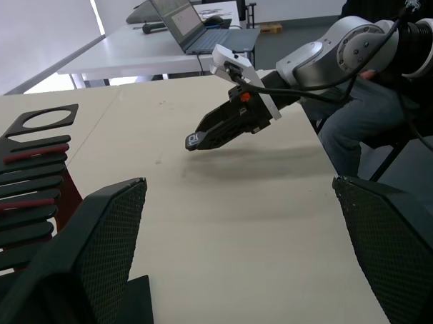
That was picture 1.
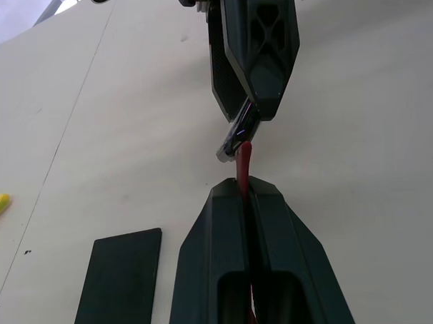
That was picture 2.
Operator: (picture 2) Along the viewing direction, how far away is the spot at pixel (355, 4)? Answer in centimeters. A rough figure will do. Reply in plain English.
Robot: About 22cm from the camera.
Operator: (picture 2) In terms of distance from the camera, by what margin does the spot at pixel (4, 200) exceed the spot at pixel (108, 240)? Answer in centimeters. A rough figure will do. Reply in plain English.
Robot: About 8cm further away.
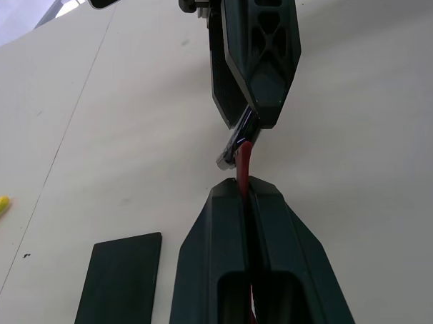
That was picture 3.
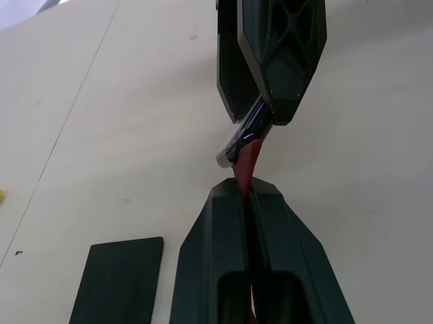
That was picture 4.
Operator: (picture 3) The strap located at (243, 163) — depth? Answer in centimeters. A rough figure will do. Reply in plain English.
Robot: About 9cm.
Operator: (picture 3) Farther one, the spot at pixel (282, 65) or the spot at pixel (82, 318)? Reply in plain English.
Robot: The spot at pixel (82, 318).
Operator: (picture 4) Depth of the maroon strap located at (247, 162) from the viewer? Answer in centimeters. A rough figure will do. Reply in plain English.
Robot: Roughly 9cm from the viewpoint.
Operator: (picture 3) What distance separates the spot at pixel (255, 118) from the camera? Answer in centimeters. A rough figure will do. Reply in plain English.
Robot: Close to 9cm.
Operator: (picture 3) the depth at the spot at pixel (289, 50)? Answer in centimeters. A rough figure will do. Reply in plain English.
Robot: Depth: 9cm.
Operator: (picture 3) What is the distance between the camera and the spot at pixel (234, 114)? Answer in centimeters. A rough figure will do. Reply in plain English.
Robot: About 14cm from the camera.
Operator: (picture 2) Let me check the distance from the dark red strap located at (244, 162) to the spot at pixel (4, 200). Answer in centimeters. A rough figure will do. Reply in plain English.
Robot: It comes to 27cm.
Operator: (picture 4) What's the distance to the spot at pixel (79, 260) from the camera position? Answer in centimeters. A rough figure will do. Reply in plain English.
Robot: 18cm or so.
